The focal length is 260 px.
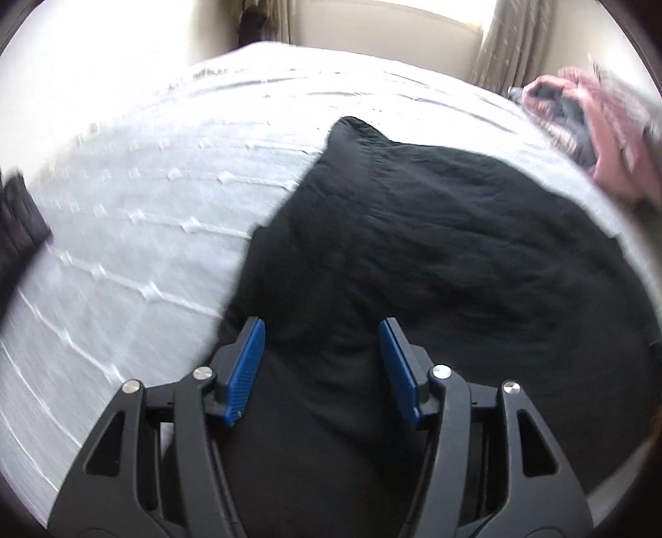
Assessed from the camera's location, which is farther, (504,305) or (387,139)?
(387,139)

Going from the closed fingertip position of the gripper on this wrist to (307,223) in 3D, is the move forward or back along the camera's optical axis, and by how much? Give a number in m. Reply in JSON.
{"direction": "forward", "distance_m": 0.031}

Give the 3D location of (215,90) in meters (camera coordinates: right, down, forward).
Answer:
(-0.205, -0.332, 0.381)

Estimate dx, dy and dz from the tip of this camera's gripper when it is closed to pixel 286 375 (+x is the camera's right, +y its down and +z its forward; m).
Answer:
(-0.017, 0.021, -0.015)

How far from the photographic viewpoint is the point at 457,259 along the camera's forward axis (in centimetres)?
13.9

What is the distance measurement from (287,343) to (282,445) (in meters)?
0.052

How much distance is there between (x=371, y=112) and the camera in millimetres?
323

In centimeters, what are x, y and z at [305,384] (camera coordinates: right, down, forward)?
(-0.8, 5.9, 11.3)

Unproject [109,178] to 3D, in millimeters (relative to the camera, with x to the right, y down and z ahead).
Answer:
(-266, -105, 224)

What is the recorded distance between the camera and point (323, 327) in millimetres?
127

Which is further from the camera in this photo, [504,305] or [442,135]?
[442,135]

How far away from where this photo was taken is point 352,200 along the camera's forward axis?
0.172 metres

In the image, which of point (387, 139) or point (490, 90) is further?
point (490, 90)

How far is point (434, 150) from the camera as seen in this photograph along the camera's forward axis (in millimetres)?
223

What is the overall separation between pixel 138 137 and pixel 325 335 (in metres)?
0.390

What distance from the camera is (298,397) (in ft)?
0.355

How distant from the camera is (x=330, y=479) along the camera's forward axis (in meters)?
0.082

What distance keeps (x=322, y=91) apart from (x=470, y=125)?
293 millimetres

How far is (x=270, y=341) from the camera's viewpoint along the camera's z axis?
125 millimetres

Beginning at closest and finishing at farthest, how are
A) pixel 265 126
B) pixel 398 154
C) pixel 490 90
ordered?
1. pixel 398 154
2. pixel 265 126
3. pixel 490 90

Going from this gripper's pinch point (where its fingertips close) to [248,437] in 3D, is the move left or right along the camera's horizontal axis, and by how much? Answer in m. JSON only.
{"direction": "left", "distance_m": 0.033}

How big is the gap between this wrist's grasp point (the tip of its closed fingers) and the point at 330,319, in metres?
0.008

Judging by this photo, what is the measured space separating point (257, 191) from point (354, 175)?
85 mm

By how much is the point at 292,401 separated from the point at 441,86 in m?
0.853

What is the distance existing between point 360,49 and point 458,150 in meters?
2.377

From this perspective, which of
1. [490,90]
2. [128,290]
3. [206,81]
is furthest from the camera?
[490,90]

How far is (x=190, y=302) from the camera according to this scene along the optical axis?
0.501ft
